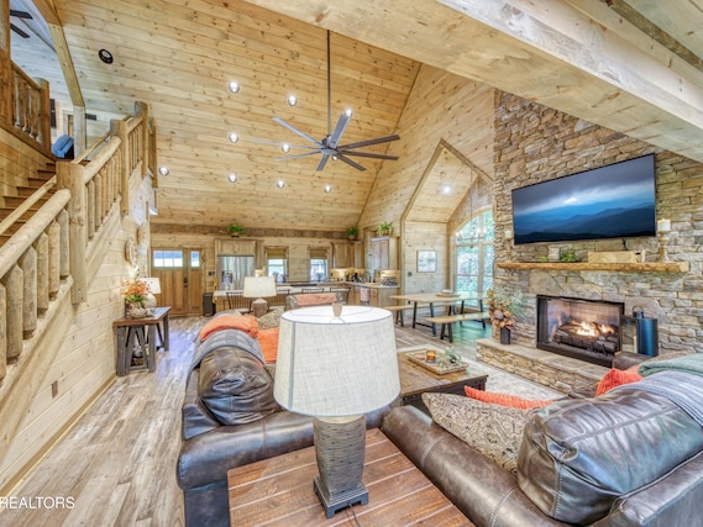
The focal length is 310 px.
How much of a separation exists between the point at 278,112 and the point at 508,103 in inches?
167

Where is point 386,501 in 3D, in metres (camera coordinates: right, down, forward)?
(0.12, 0.81, 1.06)

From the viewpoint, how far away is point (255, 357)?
80.9 inches

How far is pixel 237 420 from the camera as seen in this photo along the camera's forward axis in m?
1.62

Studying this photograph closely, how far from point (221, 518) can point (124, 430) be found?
1.93 m

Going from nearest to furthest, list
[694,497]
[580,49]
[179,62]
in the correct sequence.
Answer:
[694,497]
[580,49]
[179,62]

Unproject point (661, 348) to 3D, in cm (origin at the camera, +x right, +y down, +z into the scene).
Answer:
(305, 84, 301)

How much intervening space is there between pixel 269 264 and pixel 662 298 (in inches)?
335

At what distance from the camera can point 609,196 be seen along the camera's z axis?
3.31 metres

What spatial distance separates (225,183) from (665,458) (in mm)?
8024

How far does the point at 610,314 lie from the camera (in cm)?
346

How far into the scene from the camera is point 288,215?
29.4 ft

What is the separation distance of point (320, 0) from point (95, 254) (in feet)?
11.0

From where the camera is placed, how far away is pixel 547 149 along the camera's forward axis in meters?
3.97

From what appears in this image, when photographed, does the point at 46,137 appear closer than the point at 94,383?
No

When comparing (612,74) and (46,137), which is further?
(46,137)

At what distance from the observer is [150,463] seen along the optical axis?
2.38 meters

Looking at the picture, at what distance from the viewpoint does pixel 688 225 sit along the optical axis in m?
2.87

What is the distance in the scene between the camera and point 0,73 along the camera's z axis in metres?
3.26

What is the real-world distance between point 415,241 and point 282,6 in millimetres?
7240

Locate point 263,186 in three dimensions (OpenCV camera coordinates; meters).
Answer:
(-2.15, -1.89, 7.79)

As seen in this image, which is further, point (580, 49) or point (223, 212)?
point (223, 212)

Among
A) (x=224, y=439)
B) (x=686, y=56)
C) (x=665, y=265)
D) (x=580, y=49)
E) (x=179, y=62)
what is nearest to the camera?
(x=580, y=49)
